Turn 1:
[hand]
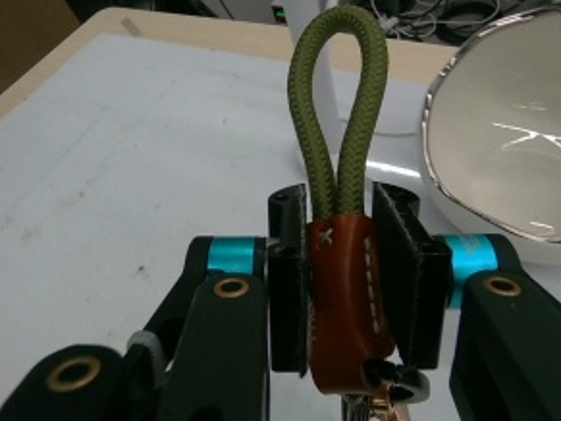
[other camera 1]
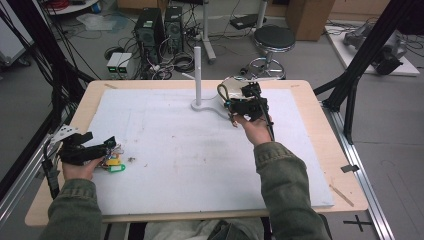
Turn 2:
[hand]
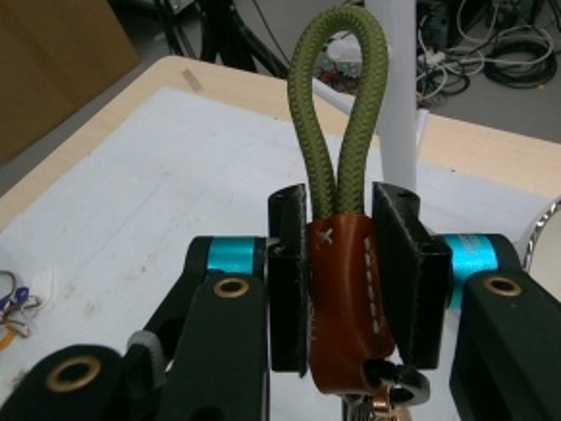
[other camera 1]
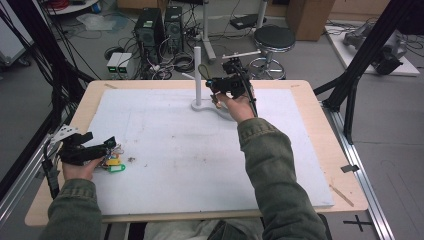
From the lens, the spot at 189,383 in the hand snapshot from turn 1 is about 5 centimetres away.
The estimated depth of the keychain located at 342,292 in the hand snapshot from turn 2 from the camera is 9 centimetres.
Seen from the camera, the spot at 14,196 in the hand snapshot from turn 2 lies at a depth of 52 centimetres.
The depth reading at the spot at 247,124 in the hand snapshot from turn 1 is 38 centimetres.
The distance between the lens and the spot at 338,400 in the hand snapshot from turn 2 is 28 centimetres.
